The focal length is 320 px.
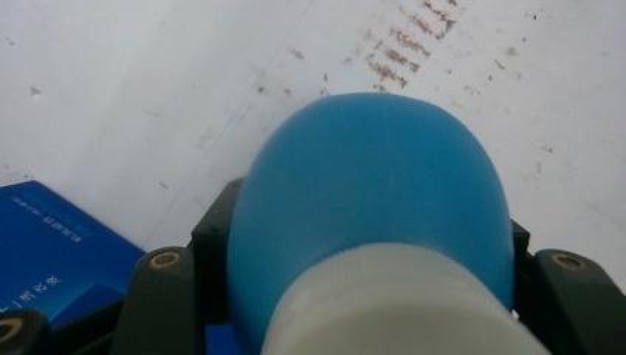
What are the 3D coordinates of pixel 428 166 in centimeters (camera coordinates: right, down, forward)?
(2.7, -0.3, 7.6)

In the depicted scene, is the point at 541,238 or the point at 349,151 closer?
the point at 349,151

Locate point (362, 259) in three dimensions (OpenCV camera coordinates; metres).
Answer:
(0.009, 0.015, 0.061)

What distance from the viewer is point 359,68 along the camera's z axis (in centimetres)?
20.7

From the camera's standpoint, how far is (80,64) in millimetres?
212

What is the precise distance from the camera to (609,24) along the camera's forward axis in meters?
0.211

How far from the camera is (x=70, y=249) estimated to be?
7.74 inches

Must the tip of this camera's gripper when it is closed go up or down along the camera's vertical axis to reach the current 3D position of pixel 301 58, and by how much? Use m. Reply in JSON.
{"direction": "up", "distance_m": 0.084}

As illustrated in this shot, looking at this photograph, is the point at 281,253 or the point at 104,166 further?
the point at 104,166

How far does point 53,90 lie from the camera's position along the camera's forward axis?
21.6 cm

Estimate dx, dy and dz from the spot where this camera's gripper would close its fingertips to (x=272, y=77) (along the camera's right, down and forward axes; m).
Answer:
(-0.036, -0.073, 0.096)

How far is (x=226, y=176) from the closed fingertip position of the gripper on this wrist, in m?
0.131

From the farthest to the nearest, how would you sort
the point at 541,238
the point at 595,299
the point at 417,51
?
1. the point at 541,238
2. the point at 417,51
3. the point at 595,299

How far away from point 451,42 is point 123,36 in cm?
21.3

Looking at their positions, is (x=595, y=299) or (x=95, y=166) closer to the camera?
(x=595, y=299)

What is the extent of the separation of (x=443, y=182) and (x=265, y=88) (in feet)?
0.528

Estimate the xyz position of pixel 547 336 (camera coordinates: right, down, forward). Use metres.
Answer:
(0.048, 0.033, 0.066)

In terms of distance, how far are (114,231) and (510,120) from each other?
0.293 metres

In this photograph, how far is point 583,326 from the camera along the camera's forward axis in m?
0.056

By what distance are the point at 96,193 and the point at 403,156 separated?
0.770 ft

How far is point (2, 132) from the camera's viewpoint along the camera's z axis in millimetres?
222

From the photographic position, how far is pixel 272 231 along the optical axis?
73 mm

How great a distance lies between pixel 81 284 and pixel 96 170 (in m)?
0.082

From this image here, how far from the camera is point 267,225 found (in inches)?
2.92

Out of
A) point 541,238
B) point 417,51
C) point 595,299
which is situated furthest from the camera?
point 541,238

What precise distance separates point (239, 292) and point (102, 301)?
0.153 metres

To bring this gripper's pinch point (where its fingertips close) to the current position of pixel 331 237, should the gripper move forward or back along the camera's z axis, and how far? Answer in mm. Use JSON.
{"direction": "back", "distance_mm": 46}
